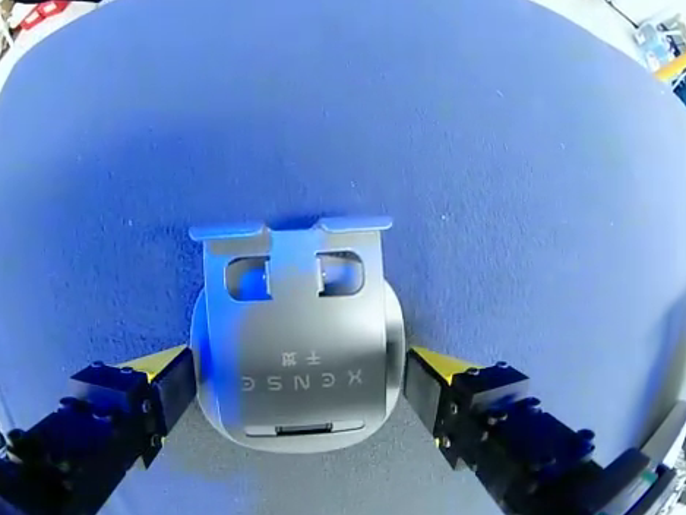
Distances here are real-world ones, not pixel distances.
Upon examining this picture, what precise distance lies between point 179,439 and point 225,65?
0.17 m

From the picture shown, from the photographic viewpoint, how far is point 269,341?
0.10 meters

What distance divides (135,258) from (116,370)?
0.06 meters

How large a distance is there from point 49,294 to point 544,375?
256 mm

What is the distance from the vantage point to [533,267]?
134mm

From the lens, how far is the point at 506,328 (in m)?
0.13

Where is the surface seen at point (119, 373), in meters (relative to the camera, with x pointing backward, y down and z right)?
(-0.065, 0.034, -0.060)

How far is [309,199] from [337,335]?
0.172ft

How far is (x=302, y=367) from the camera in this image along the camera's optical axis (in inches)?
3.77

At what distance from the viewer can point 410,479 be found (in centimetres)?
12.1

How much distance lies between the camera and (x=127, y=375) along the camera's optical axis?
0.07 metres

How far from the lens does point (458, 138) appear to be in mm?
129

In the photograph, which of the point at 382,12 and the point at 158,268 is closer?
the point at 158,268

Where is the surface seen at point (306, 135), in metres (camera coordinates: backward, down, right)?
(-0.118, -0.050, -0.014)

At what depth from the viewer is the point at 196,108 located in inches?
4.36

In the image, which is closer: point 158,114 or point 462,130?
point 158,114

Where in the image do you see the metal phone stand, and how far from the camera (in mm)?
(294, 350), 96 mm
